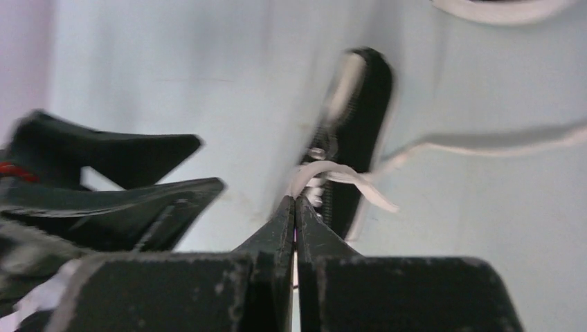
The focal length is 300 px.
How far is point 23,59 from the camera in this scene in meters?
0.509

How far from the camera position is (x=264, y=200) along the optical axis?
1.174ft

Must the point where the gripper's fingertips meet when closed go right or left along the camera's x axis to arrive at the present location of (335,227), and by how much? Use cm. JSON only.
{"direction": "right", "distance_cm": 3.8}

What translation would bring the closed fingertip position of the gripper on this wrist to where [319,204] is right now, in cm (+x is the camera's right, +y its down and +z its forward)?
(2.3, 1.8, 13.1)

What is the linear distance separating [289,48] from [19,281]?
306 millimetres

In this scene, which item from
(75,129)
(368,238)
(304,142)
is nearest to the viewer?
(75,129)

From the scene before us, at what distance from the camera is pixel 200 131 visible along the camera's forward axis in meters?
0.393

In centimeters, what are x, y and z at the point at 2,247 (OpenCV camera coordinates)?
(-17.1, 4.7, 17.1)

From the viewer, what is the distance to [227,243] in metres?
0.382

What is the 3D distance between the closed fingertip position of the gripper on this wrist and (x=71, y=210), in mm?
121

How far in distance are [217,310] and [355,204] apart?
0.271 m

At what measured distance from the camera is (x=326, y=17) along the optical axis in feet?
1.048

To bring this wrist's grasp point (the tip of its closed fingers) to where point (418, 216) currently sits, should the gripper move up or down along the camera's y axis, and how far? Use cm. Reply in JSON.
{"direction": "down", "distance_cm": 3.1}

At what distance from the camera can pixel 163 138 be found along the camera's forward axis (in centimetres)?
24.8

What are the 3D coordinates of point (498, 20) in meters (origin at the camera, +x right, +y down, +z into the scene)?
(0.167, -0.121, 0.243)

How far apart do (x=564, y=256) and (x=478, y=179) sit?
0.089m

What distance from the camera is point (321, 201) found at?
281 mm

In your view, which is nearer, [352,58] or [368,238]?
[352,58]

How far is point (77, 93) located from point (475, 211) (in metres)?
0.602

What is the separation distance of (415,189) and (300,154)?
0.416ft

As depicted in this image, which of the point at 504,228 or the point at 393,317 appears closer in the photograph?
the point at 393,317

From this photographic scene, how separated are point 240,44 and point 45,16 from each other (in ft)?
1.385

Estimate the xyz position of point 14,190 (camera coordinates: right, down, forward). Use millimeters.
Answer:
(-143, 12, 149)

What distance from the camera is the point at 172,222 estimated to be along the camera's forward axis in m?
0.206

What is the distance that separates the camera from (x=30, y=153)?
198 millimetres

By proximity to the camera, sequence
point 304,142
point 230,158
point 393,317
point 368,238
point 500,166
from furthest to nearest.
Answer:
point 230,158 > point 304,142 > point 368,238 > point 500,166 > point 393,317
